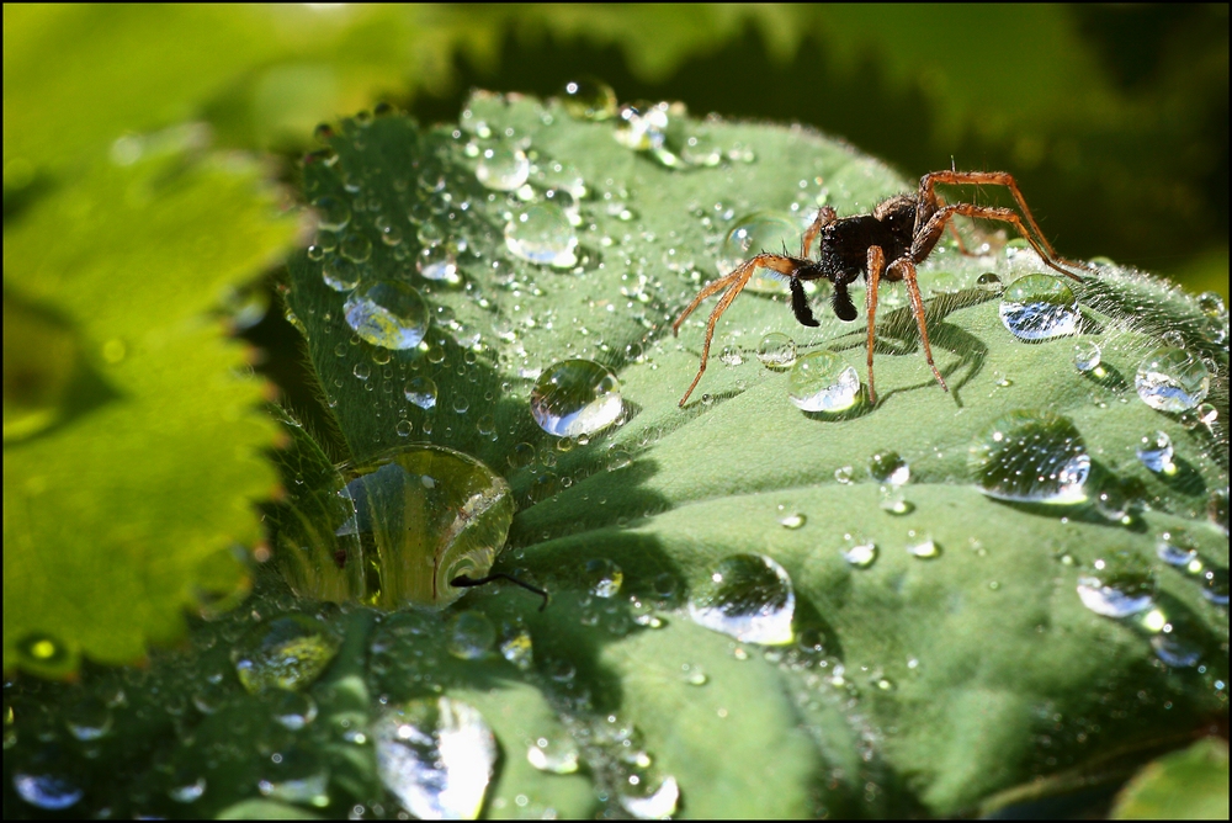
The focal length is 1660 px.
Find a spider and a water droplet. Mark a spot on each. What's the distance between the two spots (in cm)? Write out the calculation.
Spider: at (871, 253), depth ≈ 7.4 cm
Water droplet: at (425, 525), depth ≈ 6.4 cm
Offset across the image ≈ 2.2 cm
Depth offset = 7.4 − 6.4 = 1.0 cm
Distance = √(offset across the image² + depth offset²) = √(2.2² + 1.0²) = 2.4 cm
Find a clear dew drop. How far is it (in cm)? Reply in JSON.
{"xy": [1031, 460], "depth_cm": 5.8}
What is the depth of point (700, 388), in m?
0.068
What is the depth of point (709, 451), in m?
0.064
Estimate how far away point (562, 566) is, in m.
0.060
